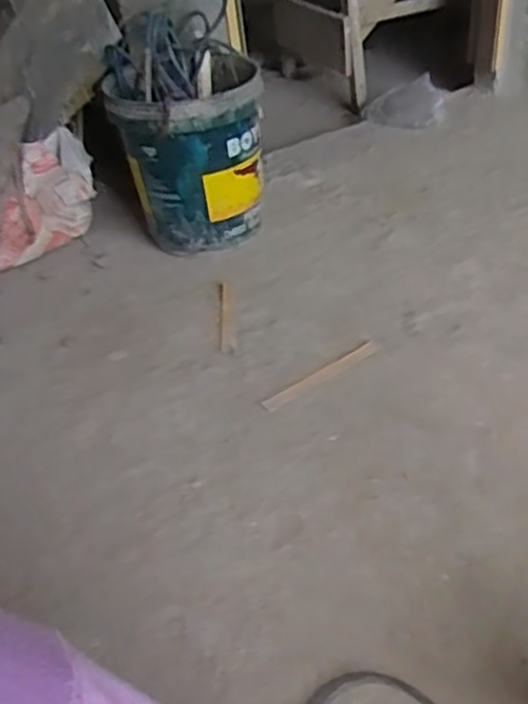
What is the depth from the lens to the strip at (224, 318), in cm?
130.6
